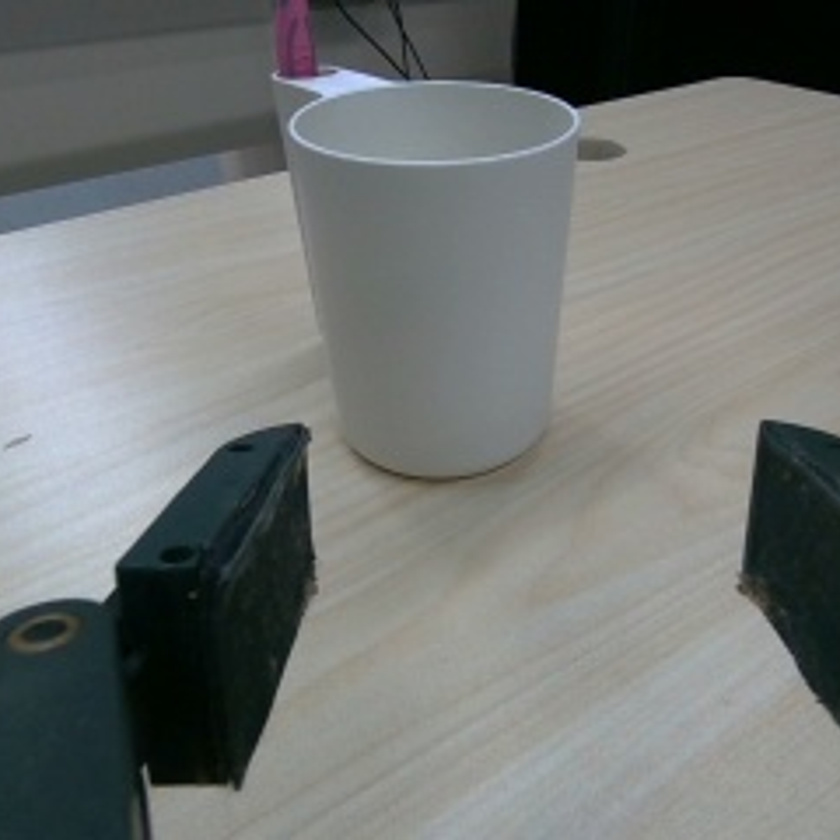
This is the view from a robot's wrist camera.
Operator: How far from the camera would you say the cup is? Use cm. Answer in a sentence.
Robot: Measured from the camera, the cup is 18.2 cm away.
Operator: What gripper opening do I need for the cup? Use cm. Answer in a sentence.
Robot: The width across the cup works out to 7.0 cm.
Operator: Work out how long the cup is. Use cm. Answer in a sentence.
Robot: Physically, the cup is about 11.7 cm in length.
